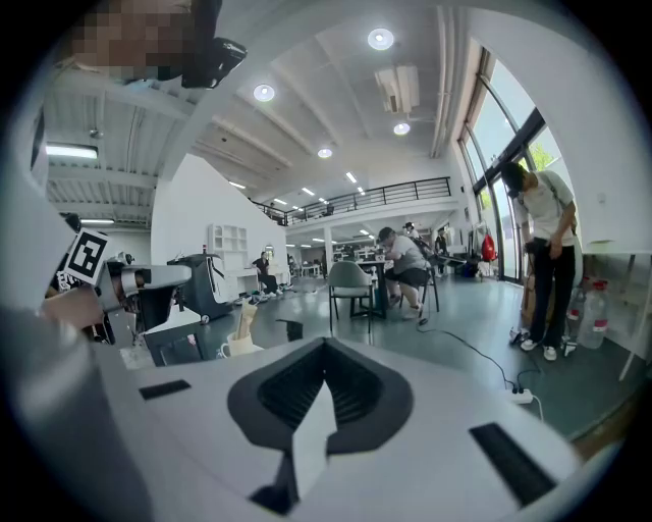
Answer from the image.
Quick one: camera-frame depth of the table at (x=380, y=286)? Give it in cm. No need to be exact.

189 centimeters.

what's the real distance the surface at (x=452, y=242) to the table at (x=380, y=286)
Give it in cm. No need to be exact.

562 centimeters.

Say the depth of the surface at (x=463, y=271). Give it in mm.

3812 millimeters.

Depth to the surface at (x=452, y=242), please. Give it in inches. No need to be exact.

206 inches.

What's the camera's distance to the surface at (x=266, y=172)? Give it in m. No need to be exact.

7.26 meters.

